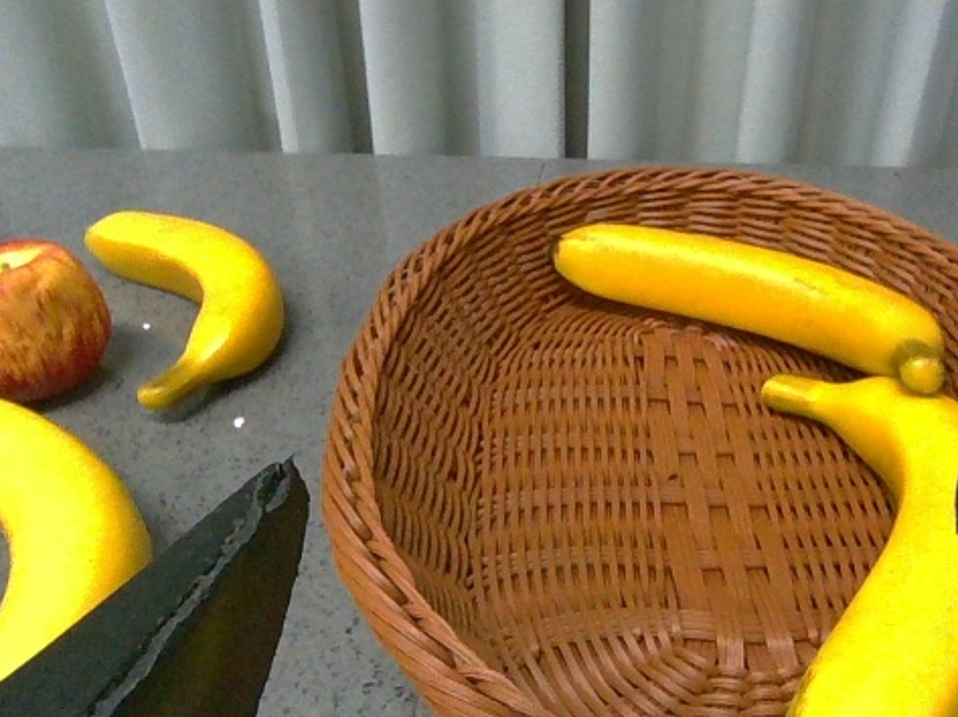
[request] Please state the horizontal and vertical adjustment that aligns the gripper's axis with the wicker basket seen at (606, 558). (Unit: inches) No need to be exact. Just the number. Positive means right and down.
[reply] [1, 6]
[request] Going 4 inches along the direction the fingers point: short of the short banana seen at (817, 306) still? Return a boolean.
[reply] True
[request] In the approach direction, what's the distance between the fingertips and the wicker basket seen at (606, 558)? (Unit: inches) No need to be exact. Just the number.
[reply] 5
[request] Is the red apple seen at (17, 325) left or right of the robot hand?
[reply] left
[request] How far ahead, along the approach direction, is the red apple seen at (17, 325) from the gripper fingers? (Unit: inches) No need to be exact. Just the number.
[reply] 8
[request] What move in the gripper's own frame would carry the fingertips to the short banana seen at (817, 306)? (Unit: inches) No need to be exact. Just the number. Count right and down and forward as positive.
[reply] [4, 4, 9]
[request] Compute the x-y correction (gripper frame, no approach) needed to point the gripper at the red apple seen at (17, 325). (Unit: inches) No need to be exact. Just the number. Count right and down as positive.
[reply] [-9, 4]
